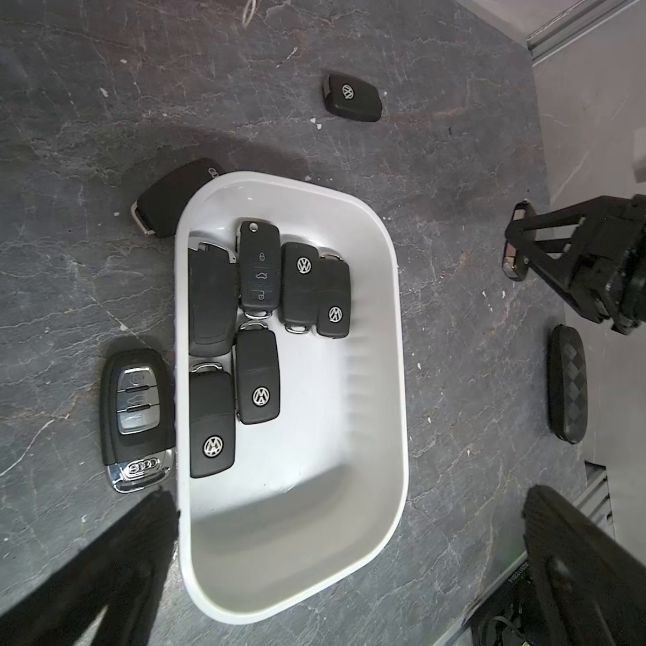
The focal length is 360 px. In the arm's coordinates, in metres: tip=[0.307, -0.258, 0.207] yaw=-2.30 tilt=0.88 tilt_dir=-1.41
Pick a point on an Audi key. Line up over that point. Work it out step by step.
Audi key: pixel (139, 414)
Going straight down, the gripper lands at: (185, 433)
Gap right in the picture ≈ -0.026 m
Gap up in the picture ≈ 0.011 m
Picture right, in the arm's axes = (cos(yaw), sin(yaw)) = (cos(-2.30), sin(-2.30)) = (-0.666, -0.746)
Picture up, in the arm's axes = (-sin(yaw), cos(yaw)) = (0.746, -0.666)
Move = gap right × picture right + gap up × picture up = -0.026 × (-0.666, -0.746) + 0.011 × (0.746, -0.666) = (0.026, 0.012) m
Target = tip + move = (0.307, -0.258) + (0.026, 0.012) = (0.333, -0.246) m
Distance to move = √(0.026² + 0.012²) = 0.029 m
Lined up before moving (within 0.02 m)? 0.029 ≥ 0.02, so no
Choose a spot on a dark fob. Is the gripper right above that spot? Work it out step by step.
Dark fob: pixel (175, 196)
Going straight down, the gripper lands at: (185, 433)
Gap right in the picture ≈ -0.018 m
Gap up in the picture ≈ 0.143 m
Picture right, in the arm's axes = (cos(yaw), sin(yaw)) = (cos(-2.30), sin(-2.30)) = (-0.666, -0.746)
Picture up, in the arm's axes = (-sin(yaw), cos(yaw)) = (0.746, -0.666)
Move = gap right × picture right + gap up × picture up = -0.018 × (-0.666, -0.746) + 0.143 × (0.746, -0.666) = (0.119, -0.082) m
Target = tip + move = (0.307, -0.258) + (0.119, -0.082) = (0.426, -0.340) m
Distance to move = √(0.119² + (-0.082)²) = 0.145 m
Lined up (within 0.02 m)? 0.145 ≥ 0.02, so no
